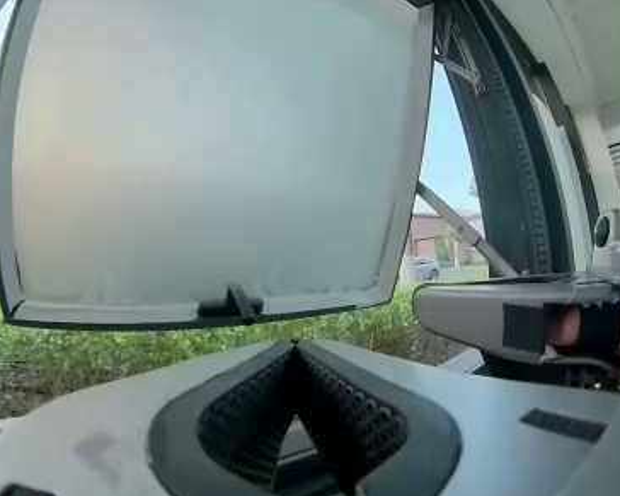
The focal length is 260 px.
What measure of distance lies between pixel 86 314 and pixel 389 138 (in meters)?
0.696

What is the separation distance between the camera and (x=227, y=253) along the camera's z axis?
0.443 meters

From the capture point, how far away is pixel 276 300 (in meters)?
0.513

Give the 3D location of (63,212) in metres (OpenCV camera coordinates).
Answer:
(-0.371, -0.044, 0.290)

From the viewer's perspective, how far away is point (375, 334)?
5.336 ft

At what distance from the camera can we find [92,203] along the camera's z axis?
30.9 cm

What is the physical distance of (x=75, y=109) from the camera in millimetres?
252

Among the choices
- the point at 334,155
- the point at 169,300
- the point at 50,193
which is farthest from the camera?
the point at 334,155

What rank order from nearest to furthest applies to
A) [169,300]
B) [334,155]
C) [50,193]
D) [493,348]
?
[493,348]
[50,193]
[169,300]
[334,155]

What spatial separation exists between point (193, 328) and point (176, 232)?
174mm

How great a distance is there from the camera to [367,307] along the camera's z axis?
62.3 centimetres

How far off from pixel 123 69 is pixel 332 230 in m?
0.478

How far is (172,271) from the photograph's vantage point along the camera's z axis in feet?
1.324

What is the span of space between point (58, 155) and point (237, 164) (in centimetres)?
28.4

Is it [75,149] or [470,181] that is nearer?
[75,149]

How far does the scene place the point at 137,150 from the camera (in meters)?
0.319

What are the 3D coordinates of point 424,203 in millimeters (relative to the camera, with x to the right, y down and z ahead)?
(268, -98, 571)

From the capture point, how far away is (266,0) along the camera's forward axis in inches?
12.80

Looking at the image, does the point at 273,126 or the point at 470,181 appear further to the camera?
the point at 470,181

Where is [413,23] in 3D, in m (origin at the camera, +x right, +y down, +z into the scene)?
(0.269, -0.544, 0.477)

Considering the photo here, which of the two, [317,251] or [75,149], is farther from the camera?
[317,251]

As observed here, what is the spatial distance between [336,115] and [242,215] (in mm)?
270

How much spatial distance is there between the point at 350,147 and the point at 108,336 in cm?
112.9
